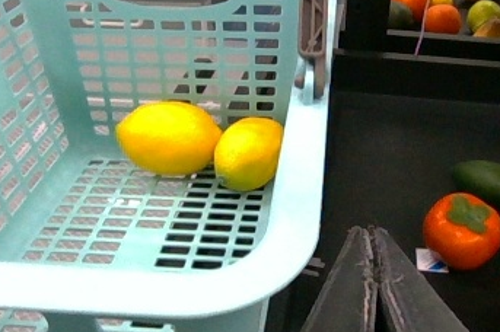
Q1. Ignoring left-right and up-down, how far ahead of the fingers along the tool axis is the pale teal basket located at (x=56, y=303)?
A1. Roughly 3.5 cm.

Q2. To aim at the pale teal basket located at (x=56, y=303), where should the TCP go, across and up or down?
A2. Go 7.9 cm left and 5.2 cm down.

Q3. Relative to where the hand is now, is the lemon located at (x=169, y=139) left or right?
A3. The answer is left.

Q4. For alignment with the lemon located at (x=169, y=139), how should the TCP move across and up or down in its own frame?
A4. The gripper should go 12.4 cm left and 17.6 cm down.

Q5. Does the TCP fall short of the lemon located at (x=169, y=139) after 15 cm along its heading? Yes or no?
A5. Yes

